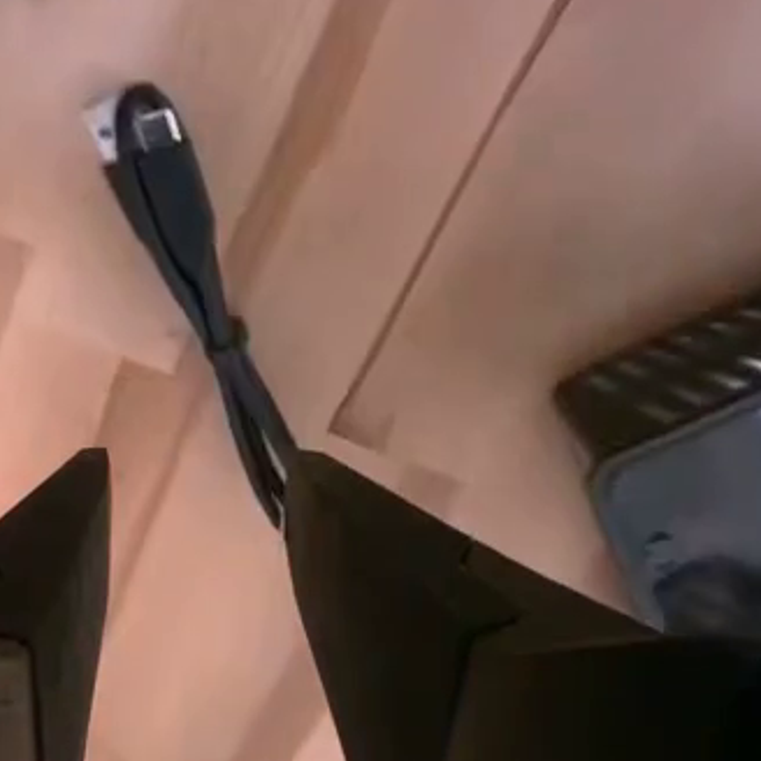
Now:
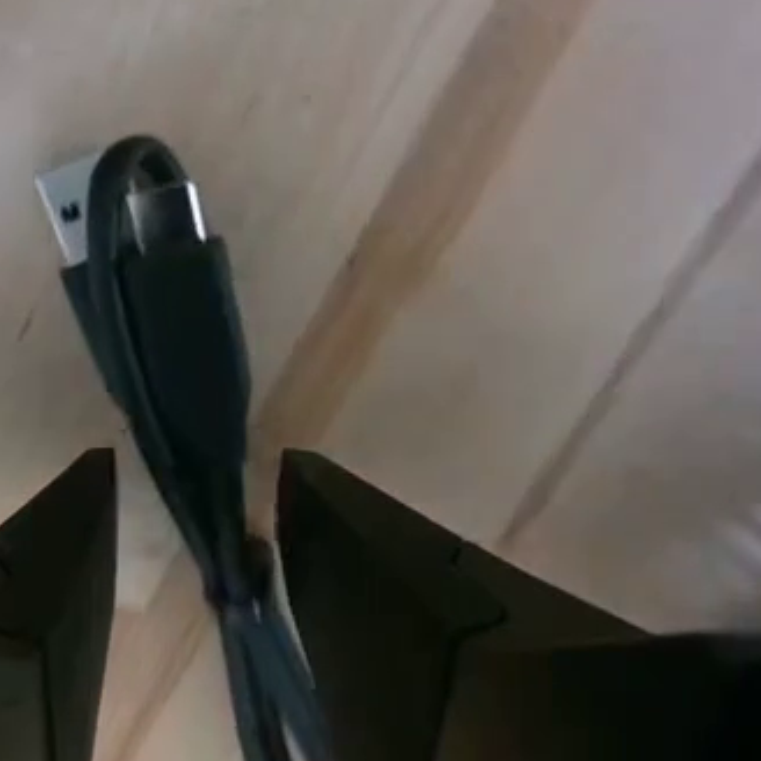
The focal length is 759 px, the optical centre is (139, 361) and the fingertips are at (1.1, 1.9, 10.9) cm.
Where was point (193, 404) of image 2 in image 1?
[187, 235]
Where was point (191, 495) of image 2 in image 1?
[190, 291]
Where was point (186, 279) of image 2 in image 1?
[172, 165]
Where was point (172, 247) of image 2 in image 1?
[162, 148]
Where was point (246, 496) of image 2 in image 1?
[228, 293]
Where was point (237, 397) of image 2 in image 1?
[208, 229]
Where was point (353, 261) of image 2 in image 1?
[280, 141]
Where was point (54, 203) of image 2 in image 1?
[94, 126]
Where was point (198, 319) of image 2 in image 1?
[185, 182]
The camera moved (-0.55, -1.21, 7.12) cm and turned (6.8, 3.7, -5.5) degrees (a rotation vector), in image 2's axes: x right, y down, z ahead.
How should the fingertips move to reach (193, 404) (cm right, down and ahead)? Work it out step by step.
In image 1: (187, 235)
Lens distortion: small
With the camera's turn undone = (187, 235) rotated by (-6.8, -3.7, 5.5) degrees = (145, 329)
Shift in y = 329 - 404 = -75 px
Pixels from centre = 329 - 361 = -32 px
Depth = (focal length * move down - pixels from centre * move ahead) / shift = (759 * (-1.21) - (-32) * 7.12) / (-75) = (-918.39 - (-227.84)) / (-75) = -690.55 / (-75) = 9.2 cm
Right of the camera = (x - centre x) * depth / focal length = (193 - 139) * 9.2 / 759 = 0.7 cm
Down from the camera = (y - centre y) * depth / focal length = (404 - 361) * 9.2 / 759 = 0.5 cm
From the fingertips = (right, down, depth) - fingertips = (0.7, 0.5, 9.2) - (1.1, 1.9, 10.9) = (-0.4, -1.4, -1.7) cm
Would the fingertips close on that exact spot? no
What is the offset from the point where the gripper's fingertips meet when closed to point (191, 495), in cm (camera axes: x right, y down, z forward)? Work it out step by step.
In image 1: (190, 291)
Lens distortion: small
With the camera's turn undone = (190, 291) rotated by (-6.8, -3.7, 5.5) degrees = (143, 384)
Shift in y = 384 - 495 = -111 px
Pixels from centre = 384 - 361 = 23 px
Depth = (focal length * move down - pixels from centre * move ahead) / shift = (759 * (-1.21) - 23 * 7.12) / (-111) = (-918.39 - 163.76) / (-111) = -1082.15 / (-111) = 9.7 cm
Right of the camera = (x - centre x) * depth / focal length = (191 - 139) * 9.7 / 759 = 0.7 cm
Down from the camera = (y - centre y) * depth / focal length = (495 - 361) * 9.7 / 759 = 1.7 cm
From the fingertips = (right, down, depth) - fingertips = (0.7, 1.7, 9.7) - (1.1, 1.9, 10.9) = (-0.4, -0.2, -1.2) cm
Would the fingertips close on that exact spot? yes
